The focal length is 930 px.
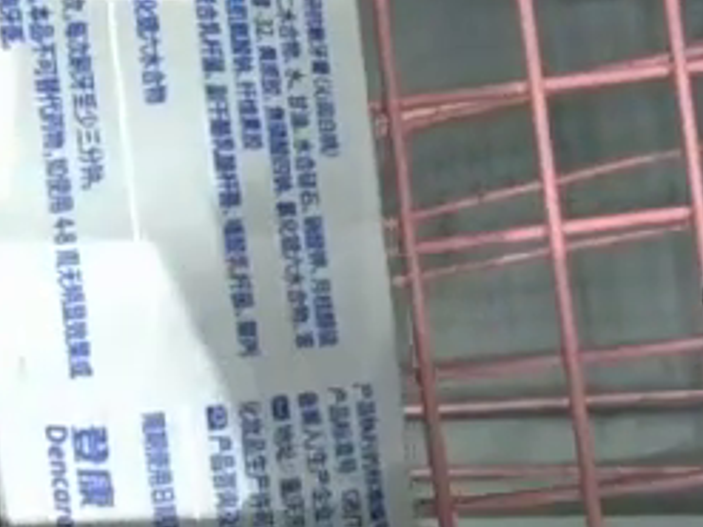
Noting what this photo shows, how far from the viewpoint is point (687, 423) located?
0.726 meters

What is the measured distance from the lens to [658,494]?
709 millimetres

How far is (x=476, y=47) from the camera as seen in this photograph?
0.764 metres

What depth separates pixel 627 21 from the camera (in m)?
0.760

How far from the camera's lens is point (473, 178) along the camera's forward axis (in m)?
0.735

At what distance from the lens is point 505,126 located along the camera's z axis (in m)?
0.744

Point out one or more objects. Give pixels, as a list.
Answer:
- white carton (163, 226)

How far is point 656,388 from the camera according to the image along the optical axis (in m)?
0.717
